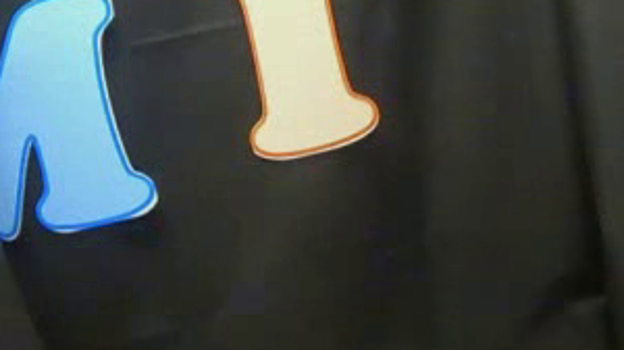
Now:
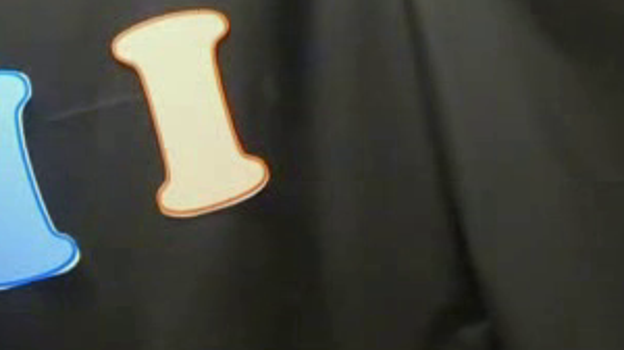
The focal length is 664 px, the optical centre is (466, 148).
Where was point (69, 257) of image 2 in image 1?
[146, 199]
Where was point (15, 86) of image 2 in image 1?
[96, 7]
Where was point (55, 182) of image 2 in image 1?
[135, 115]
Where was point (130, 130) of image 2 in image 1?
[224, 60]
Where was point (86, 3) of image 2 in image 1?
out of view
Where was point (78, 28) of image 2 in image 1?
out of view
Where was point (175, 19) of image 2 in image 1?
out of view
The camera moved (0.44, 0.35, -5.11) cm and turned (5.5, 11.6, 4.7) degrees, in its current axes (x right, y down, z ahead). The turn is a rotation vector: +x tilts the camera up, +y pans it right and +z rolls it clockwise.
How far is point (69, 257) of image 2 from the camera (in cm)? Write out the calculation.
Same point in image 1: (146, 199)
Lens distortion: too large to triangulate
Depth: about 29.3 cm
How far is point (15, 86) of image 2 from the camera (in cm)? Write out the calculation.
Same point in image 1: (96, 7)
Lens distortion: too large to triangulate
Depth: about 28.0 cm
